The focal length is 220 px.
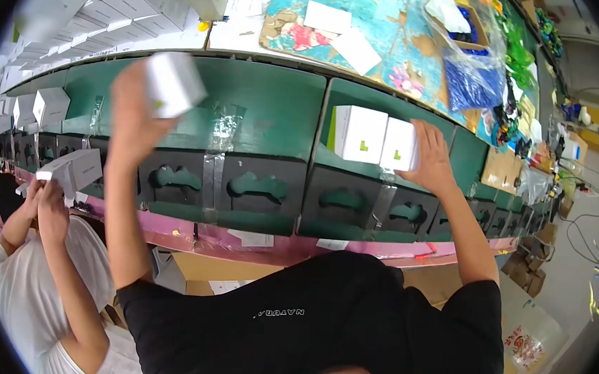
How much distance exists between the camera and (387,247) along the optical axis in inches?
28.69

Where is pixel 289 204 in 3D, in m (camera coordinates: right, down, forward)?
(-0.022, 0.038, 0.485)

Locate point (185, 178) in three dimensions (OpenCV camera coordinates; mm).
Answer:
(-259, -18, 444)

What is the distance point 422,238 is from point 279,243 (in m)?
0.453

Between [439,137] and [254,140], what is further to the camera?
[254,140]

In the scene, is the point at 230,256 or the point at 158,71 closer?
the point at 158,71

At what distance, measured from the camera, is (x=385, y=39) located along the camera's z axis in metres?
0.391

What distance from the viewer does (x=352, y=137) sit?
0.364m

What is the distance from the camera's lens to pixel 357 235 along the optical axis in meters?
0.571

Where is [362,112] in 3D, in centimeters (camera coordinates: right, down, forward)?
(10.9, -13.0, 35.1)

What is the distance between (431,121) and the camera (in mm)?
476

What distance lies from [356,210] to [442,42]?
51.5cm

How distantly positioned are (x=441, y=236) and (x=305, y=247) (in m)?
0.443

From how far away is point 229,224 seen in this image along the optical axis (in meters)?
0.493

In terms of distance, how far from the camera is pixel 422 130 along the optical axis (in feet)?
1.188

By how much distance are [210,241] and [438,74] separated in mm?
824

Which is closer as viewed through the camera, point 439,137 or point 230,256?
point 439,137

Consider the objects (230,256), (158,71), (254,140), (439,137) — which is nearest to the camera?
(158,71)

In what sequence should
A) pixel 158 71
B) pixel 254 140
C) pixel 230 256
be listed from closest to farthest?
pixel 158 71, pixel 254 140, pixel 230 256

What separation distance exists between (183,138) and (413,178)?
508mm

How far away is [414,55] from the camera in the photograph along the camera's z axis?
0.407 m

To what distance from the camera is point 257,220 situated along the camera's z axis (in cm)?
49.2

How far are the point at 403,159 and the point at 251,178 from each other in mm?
331
